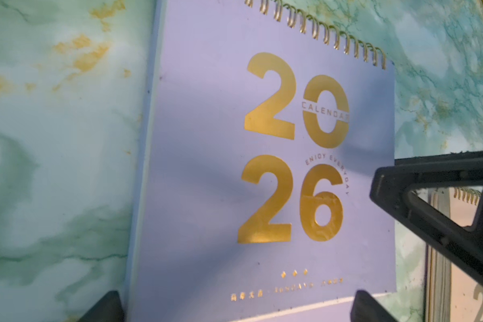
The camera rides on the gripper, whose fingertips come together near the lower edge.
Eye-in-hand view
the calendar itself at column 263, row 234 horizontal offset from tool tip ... right 1.5 centimeters
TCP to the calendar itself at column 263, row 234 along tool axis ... 3.3 centimeters
